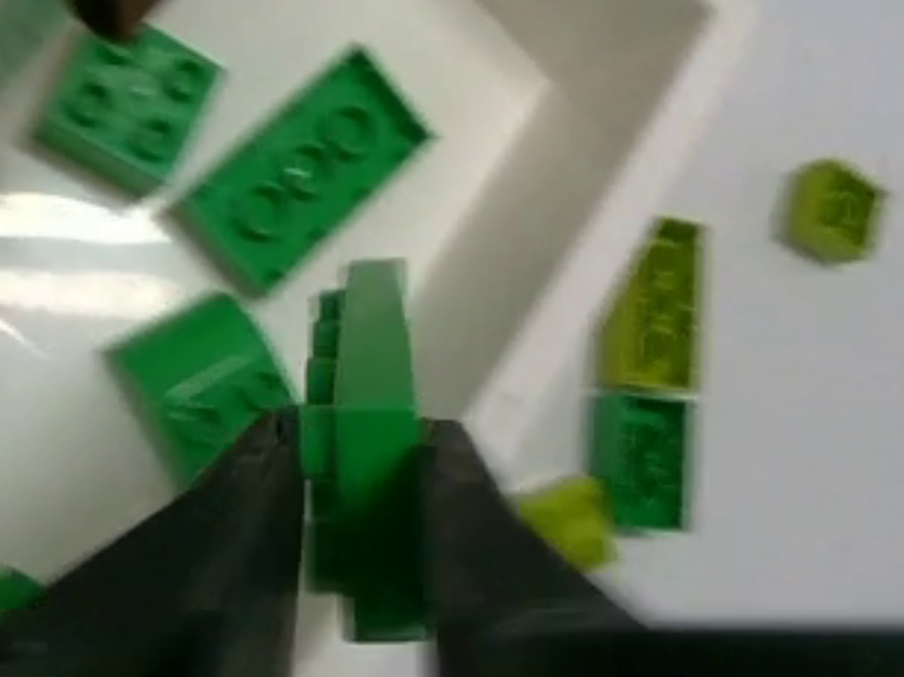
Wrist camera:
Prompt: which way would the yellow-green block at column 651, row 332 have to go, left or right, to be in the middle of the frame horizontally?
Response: left

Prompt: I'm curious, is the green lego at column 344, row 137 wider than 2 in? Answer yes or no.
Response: no

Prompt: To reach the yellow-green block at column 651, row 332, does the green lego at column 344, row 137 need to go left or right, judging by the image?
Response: right

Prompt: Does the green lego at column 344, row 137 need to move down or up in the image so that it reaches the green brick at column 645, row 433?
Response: down

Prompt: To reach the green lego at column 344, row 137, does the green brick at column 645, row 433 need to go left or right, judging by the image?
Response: left

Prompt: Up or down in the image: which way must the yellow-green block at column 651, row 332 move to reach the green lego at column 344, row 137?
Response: up

